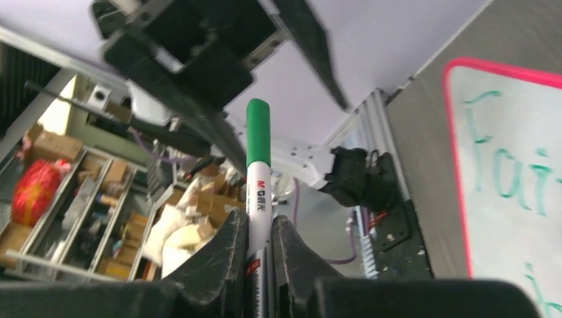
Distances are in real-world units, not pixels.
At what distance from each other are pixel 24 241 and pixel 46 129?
144.9cm

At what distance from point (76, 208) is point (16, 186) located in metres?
0.636

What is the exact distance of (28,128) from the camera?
4094 millimetres

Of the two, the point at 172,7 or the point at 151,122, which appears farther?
the point at 151,122

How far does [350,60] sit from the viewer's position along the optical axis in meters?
0.804

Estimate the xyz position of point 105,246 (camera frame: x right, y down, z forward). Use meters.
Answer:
(-1.947, 0.976, 3.791)

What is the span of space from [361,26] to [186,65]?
0.593m

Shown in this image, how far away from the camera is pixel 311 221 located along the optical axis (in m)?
0.886

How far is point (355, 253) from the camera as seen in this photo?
68.0 cm

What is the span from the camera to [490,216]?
1.027 ft

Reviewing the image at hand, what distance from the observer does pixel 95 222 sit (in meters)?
3.962

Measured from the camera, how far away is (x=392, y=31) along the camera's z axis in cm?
75.2

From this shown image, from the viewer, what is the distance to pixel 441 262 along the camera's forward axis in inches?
19.90

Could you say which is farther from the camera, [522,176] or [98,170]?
[98,170]

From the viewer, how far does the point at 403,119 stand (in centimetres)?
72.4

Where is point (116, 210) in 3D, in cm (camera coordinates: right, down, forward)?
(-194.5, 60.6, 405.9)

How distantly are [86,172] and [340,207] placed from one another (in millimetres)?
4231

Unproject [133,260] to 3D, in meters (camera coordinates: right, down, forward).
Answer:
(-1.634, 1.132, 3.808)

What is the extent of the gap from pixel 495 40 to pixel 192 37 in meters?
0.549

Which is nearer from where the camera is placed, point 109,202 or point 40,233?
point 40,233

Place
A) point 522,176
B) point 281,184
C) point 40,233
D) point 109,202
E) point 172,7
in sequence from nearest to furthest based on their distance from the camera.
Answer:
point 172,7 → point 522,176 → point 281,184 → point 40,233 → point 109,202

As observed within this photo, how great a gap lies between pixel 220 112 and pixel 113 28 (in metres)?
0.149

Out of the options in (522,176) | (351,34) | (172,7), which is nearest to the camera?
(172,7)
